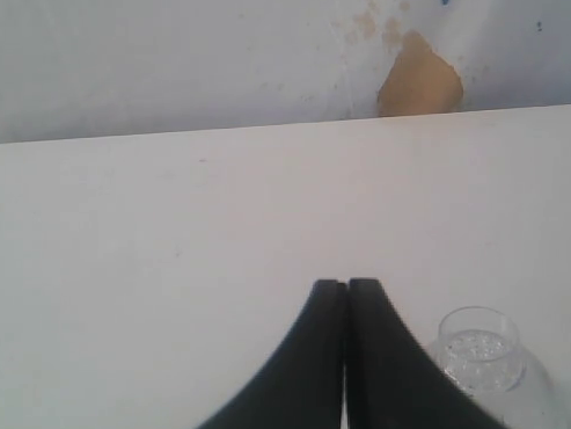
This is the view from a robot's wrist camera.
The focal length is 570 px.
sideways move needed to align with the cap?
[A] right 3 inches
[B] left 3 inches
A
How much does the wrist need to advance for the fingertips to be even with the cap?
[A] 10 inches
[B] 5 inches
[C] 3 inches
[D] 2 inches
B
